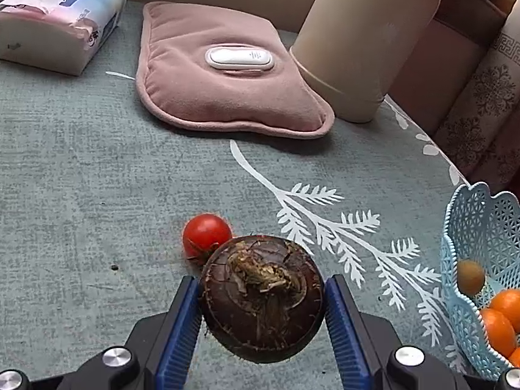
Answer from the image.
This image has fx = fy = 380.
- depth at the cherry tomato @ [207, 231]: 0.195 metres.
- the blue basket @ [498, 234] depth (from camera): 0.302 metres.
- width (the dark brown fruit @ [261, 297]): 0.038 metres.
- depth of the dark brown fruit @ [261, 297]: 0.107 metres.
- measured distance the cherry tomato @ [207, 231] to the dark brown fruit @ [261, 297]: 0.093 metres.
